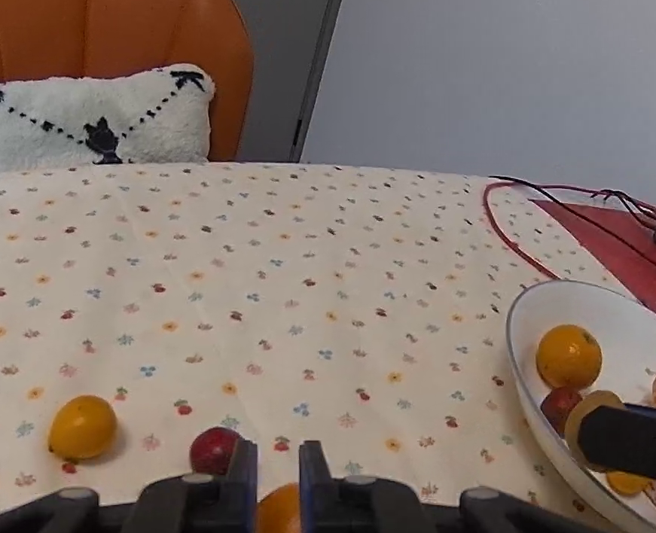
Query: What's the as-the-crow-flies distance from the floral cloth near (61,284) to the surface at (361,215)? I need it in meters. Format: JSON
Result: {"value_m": 0.232}
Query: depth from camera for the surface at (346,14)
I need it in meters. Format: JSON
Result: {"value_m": 1.748}
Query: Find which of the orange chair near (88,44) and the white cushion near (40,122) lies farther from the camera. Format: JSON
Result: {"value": "orange chair"}
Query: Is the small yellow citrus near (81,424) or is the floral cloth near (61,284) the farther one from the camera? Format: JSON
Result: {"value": "floral cloth"}
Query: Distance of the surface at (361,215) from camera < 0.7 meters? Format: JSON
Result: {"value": true}
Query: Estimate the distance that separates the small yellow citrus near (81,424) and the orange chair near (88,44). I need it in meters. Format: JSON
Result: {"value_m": 0.701}
